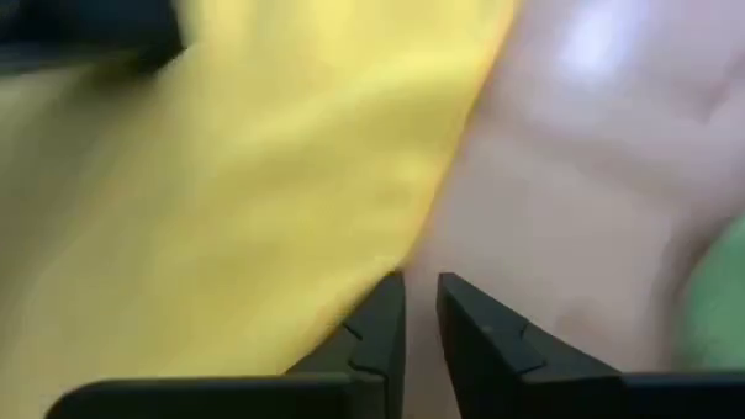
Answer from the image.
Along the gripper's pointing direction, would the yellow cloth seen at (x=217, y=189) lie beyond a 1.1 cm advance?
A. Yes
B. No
A
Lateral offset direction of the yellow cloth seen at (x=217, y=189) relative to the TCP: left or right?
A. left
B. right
A
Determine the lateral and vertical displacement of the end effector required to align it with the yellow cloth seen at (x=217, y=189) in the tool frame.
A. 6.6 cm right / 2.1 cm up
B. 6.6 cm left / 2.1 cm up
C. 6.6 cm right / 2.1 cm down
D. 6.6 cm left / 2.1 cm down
B
